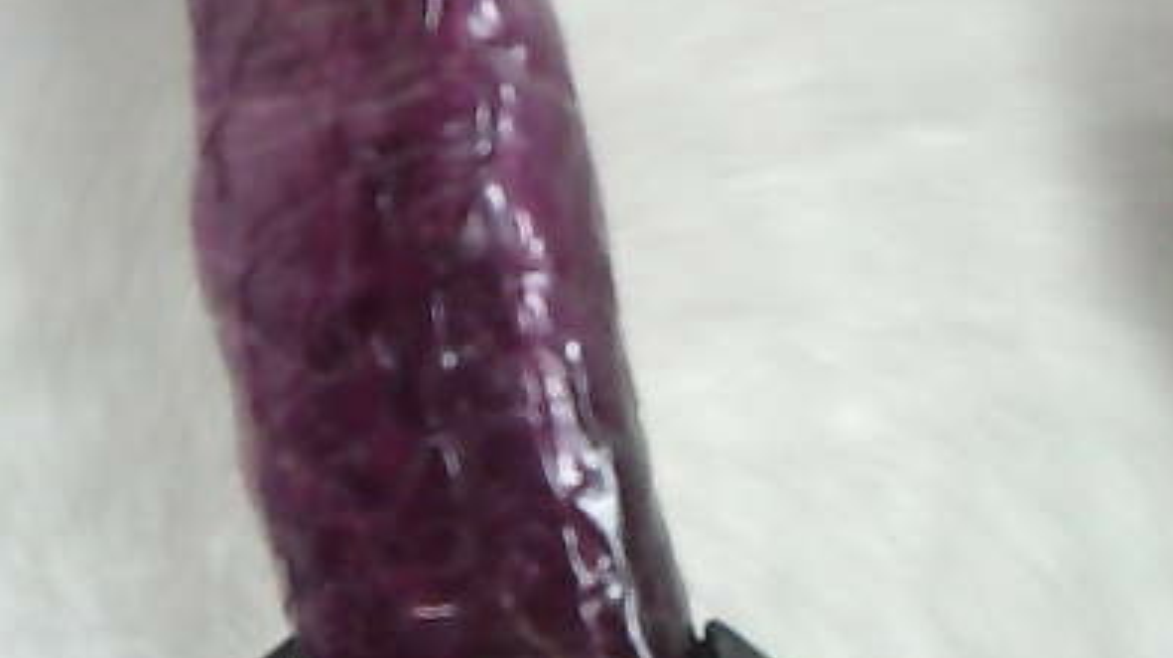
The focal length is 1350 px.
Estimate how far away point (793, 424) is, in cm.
30.6
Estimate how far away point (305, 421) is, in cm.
11.4
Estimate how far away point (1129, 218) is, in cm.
32.3
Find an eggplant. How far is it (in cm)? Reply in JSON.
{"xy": [394, 192], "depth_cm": 10.9}
